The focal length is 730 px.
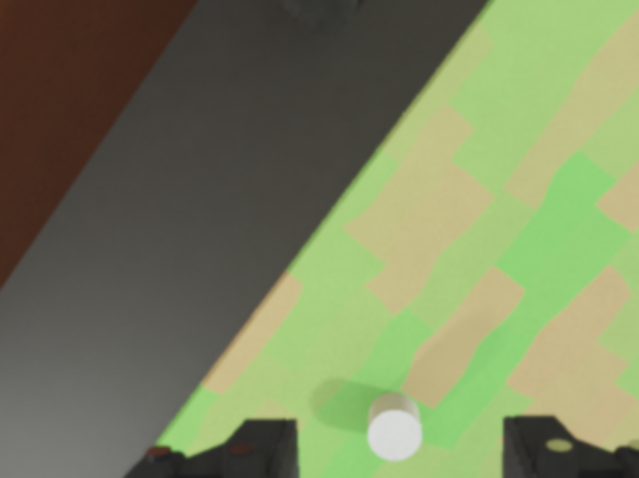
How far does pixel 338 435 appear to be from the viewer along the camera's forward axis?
1.195 feet

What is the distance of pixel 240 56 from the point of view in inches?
38.09

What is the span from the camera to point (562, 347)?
349 mm

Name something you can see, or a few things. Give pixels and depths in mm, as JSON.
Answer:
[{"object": "cap", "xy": [393, 426], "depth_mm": 335}]

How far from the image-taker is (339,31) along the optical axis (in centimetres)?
95.3

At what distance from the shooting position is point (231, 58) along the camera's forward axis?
0.969 metres

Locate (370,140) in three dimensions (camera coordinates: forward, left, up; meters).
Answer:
(0.968, -0.068, 0.128)

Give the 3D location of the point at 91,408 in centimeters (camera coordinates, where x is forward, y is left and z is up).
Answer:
(104.9, 31.5, -23.8)

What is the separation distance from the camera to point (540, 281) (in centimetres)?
34.5

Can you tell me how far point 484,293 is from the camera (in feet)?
1.143

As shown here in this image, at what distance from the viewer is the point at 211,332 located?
1.021 metres
